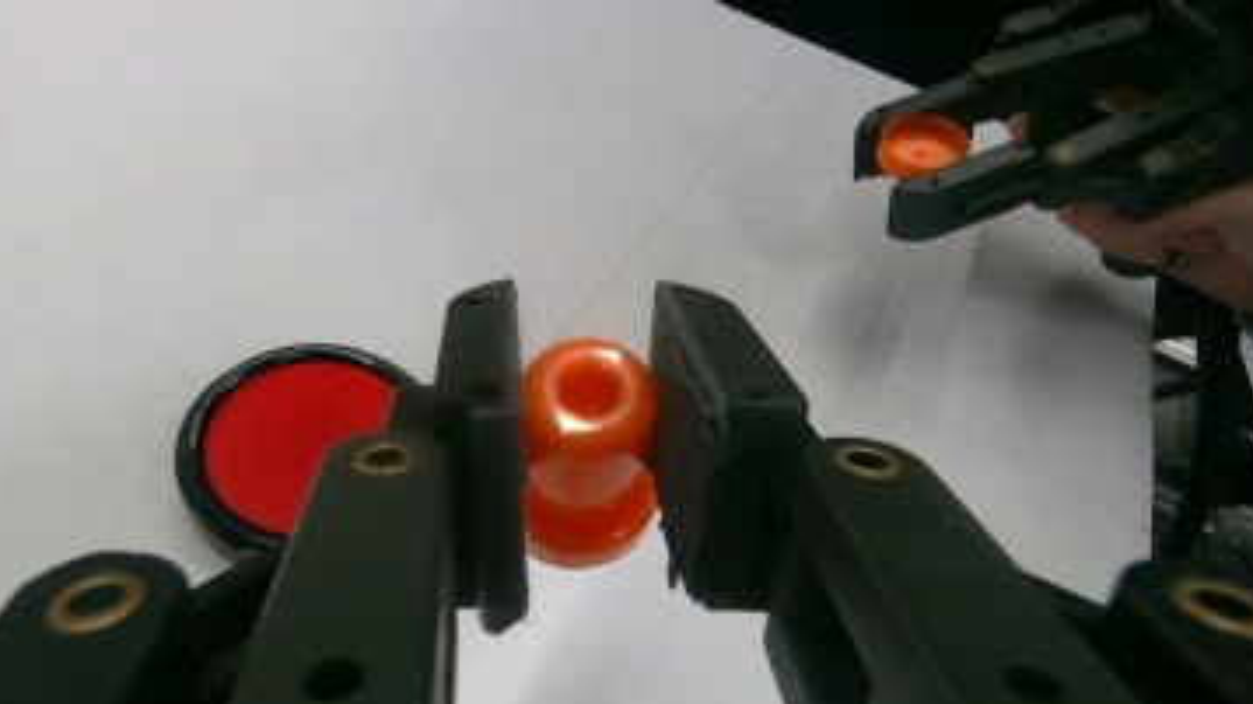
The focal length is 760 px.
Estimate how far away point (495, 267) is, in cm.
26.8
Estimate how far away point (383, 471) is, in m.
0.074
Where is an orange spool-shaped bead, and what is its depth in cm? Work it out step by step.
Pixel: (586, 383)
Edge pixels: (591, 341), (591, 565)
Apparent size = 565 - 341 = 224 px
Real size ≈ 3.2 cm
Distance = focal length × real size / apparent size = 760 × 3.2 / 224 = 10.9 cm
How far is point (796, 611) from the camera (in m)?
0.080
